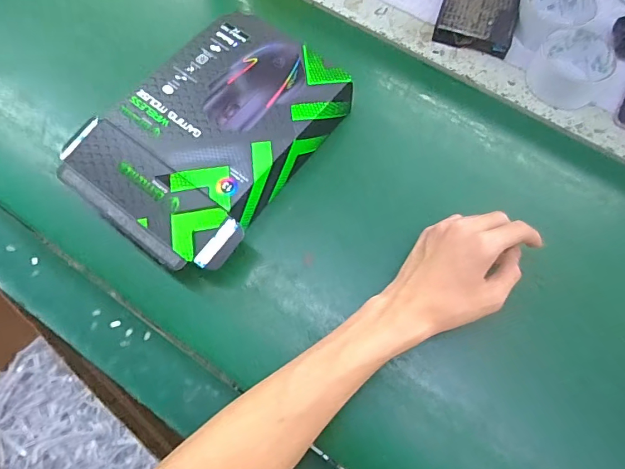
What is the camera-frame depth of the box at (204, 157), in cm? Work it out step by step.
Edges: (286, 34), (121, 233)
True size across the line of sight ≈ 25.6 cm
Size in the image = √((286 − 121)² + (233 − 34)²) = 259 px
Focal length ≈ 440 px
Depth = focal length × true size ÷ size in the image = 440 × 25.6 ÷ 259 = 43.5 cm
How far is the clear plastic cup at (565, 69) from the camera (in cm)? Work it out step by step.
Edges: (599, 35), (542, 101)
True size across the line of sight ≈ 10.0 cm
Size in the image = √((599 − 542)² + (101 − 35)²) = 87 px
Depth = focal length × true size ÷ size in the image = 440 × 10.0 ÷ 87 = 50.6 cm
